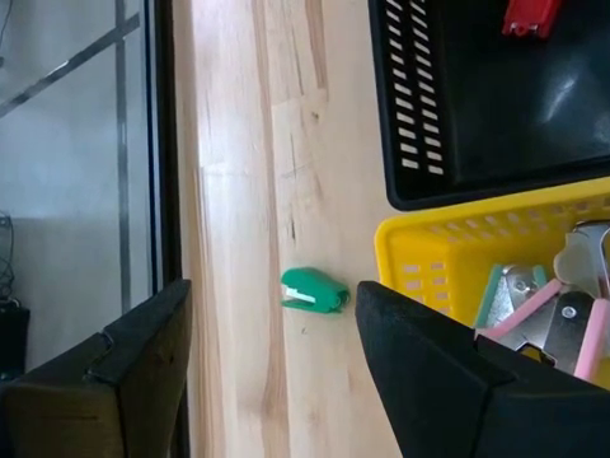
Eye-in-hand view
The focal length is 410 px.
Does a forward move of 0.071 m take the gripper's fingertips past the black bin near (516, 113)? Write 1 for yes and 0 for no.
0

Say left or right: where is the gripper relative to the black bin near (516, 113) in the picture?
Left

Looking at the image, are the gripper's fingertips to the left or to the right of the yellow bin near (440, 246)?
Left

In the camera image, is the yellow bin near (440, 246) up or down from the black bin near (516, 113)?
Down

